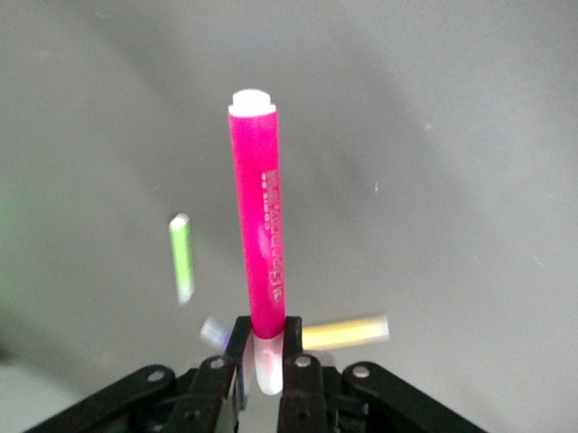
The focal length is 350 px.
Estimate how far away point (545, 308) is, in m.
0.42
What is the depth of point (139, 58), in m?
0.29
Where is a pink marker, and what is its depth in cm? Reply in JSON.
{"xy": [251, 112], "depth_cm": 10.3}
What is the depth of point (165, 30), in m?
0.28
